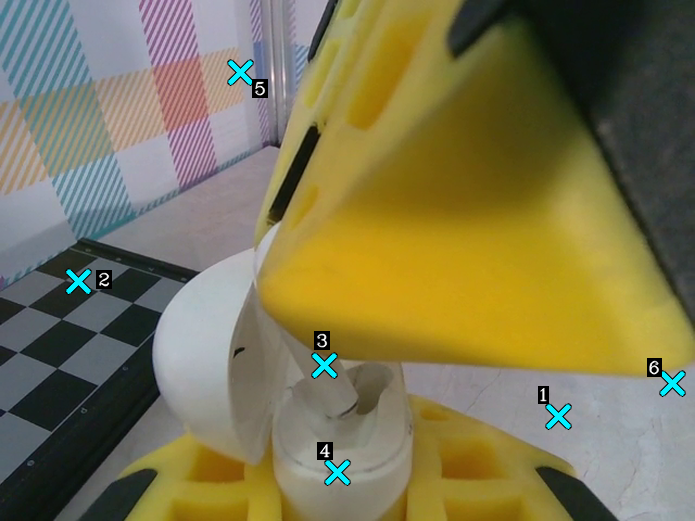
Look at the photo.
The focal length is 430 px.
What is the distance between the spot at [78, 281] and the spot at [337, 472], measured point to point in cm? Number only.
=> 42.5
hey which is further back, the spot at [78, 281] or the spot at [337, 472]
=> spot at [78, 281]
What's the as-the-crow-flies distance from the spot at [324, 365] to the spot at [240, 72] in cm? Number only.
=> 74.9
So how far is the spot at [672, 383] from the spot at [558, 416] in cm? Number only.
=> 12.4
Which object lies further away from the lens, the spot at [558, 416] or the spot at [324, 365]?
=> spot at [558, 416]
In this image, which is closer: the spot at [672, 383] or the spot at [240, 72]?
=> spot at [672, 383]
